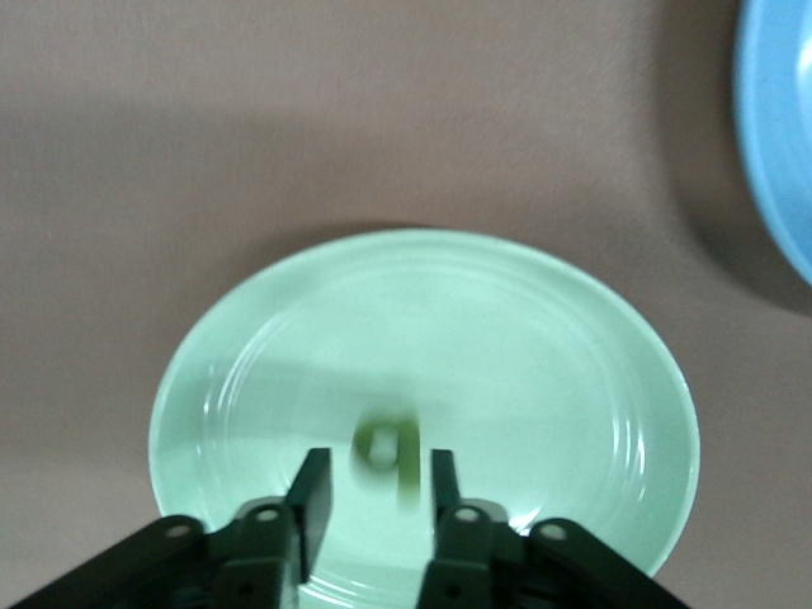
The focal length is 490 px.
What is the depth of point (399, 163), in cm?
16.2
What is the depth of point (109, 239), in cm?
17.3
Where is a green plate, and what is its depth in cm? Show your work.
Pixel: (475, 345)
Edges: (149, 452), (682, 380)
Size in pixels = sqrt((682 - 149)**2 + (452 - 380)**2) = 538 px
Real size ~ 18.4 cm
Depth = focal length * real size / size in pixels = 490 * 18.4 / 538 = 16.8 cm
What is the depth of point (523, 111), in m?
0.155
